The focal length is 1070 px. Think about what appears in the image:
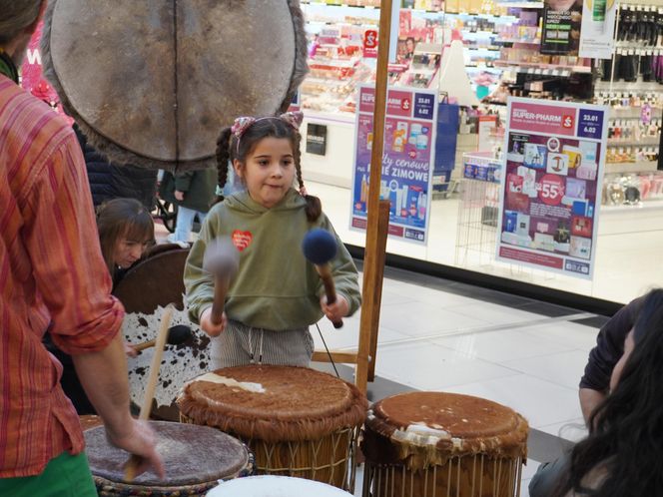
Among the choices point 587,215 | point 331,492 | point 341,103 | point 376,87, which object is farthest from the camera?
point 341,103

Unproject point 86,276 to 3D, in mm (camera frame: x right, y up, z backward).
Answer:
(-355, -41, -1543)

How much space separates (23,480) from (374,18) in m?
6.86

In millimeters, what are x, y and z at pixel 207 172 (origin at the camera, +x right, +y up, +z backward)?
(-825, 507, -7074)

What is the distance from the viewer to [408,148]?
7293 mm

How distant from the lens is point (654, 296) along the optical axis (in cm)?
186

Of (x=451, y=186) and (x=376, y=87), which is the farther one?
(x=451, y=186)

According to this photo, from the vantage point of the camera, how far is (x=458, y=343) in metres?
5.66

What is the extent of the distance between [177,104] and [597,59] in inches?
168

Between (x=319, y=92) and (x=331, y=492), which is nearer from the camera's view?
(x=331, y=492)

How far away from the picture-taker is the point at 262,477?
6.91ft

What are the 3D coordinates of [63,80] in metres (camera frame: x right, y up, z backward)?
(-0.63, 0.39, -2.49)

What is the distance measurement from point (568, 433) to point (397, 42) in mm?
3809

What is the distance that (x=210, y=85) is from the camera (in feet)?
8.61

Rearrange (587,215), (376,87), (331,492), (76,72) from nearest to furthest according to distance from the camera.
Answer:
(331,492), (76,72), (376,87), (587,215)

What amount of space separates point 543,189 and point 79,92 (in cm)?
447

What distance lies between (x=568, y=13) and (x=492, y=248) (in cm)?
158

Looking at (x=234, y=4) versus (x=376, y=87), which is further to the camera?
(x=376, y=87)

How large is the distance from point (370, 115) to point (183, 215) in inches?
59.3

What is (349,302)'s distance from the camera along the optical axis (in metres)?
2.78

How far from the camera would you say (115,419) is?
1.64 m

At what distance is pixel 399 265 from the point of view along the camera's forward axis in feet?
25.0

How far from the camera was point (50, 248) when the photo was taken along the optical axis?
1.51 m
